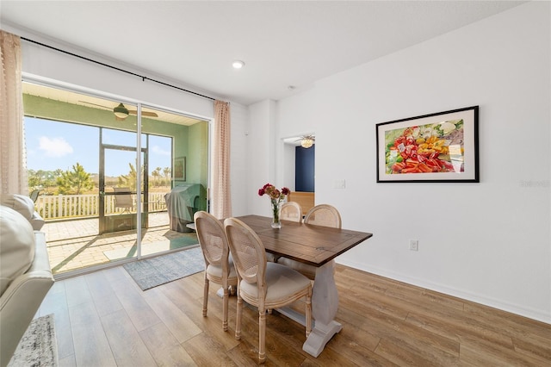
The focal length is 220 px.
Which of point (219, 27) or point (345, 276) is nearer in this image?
point (219, 27)

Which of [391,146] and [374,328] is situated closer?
[374,328]

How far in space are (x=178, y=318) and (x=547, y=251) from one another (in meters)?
3.34

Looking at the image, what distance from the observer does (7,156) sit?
2.27 metres

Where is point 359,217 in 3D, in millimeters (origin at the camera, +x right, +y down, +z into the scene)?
(1168, 473, 3086)

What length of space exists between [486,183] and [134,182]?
4390 mm

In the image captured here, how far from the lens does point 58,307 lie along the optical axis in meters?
2.12

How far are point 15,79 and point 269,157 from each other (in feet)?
11.0

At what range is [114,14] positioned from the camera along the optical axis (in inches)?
85.0

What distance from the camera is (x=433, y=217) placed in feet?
8.30

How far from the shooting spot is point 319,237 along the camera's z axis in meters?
1.86

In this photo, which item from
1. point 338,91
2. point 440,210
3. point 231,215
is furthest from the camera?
point 231,215

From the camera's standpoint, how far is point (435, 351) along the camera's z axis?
161 cm

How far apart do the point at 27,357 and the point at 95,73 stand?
118 inches

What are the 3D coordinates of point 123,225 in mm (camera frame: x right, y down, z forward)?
(-2274, 625, 3318)

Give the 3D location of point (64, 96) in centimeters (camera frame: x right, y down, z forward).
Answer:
(-268, -110, 281)

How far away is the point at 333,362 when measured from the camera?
1508 mm

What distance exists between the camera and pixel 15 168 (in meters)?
2.29

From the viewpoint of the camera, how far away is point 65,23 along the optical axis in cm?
230

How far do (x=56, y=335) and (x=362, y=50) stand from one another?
410 centimetres

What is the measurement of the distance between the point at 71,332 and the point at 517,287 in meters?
3.94

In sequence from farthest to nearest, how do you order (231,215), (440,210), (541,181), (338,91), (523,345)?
(231,215) → (338,91) → (440,210) → (541,181) → (523,345)

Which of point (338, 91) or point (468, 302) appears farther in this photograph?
point (338, 91)
